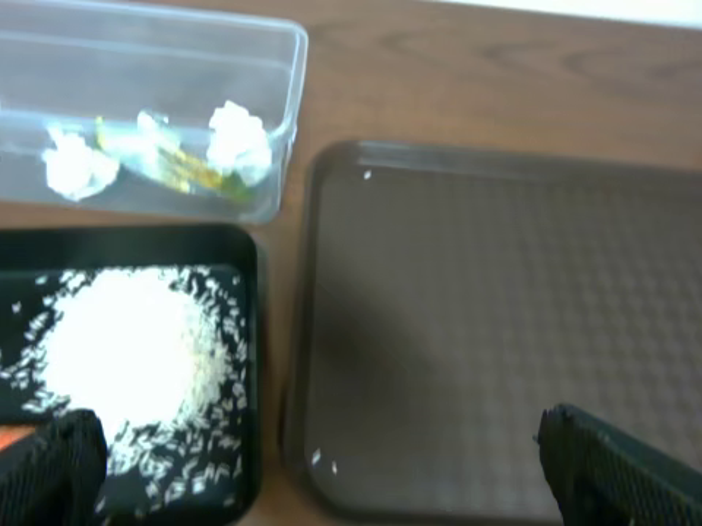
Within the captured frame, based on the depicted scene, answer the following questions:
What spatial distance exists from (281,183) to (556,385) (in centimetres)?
23.7

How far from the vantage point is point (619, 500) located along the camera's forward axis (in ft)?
0.244

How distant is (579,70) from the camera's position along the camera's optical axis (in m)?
0.536

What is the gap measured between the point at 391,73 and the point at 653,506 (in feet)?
1.602

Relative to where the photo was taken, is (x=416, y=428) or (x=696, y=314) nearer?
(x=416, y=428)

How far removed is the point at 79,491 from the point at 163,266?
275 millimetres

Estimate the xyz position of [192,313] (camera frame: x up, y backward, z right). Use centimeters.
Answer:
(-3.5, -32.4, -11.1)

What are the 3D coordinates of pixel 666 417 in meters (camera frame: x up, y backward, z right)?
(-0.103, -0.327, 0.209)

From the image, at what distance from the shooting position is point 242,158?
12.11 inches

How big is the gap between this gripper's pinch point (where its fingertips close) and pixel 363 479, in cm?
21.1

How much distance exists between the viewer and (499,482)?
291 millimetres

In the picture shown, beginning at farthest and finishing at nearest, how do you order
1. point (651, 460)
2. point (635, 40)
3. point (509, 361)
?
point (635, 40)
point (509, 361)
point (651, 460)

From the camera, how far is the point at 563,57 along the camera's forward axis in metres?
0.545

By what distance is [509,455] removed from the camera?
0.301 metres

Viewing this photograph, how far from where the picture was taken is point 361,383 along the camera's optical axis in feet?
1.030

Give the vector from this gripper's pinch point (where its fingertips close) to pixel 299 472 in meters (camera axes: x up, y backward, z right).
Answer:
(-0.091, -0.185, -0.024)

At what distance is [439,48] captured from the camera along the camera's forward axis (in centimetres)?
53.0

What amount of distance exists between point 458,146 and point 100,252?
0.319m

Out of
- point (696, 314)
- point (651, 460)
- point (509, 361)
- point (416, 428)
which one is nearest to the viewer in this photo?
point (651, 460)

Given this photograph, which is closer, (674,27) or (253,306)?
(253,306)

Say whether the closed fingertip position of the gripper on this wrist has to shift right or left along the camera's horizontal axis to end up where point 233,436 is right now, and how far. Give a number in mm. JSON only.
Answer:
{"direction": "left", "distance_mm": 65}

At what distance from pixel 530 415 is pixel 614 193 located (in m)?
0.233

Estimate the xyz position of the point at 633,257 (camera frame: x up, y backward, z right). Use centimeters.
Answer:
(0.4, -39.7, 22.8)

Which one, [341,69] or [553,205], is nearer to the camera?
[553,205]

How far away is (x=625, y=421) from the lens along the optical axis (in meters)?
0.321

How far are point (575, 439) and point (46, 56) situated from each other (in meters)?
0.465

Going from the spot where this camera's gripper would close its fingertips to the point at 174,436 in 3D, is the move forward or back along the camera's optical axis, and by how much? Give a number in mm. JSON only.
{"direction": "forward", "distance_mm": 185}
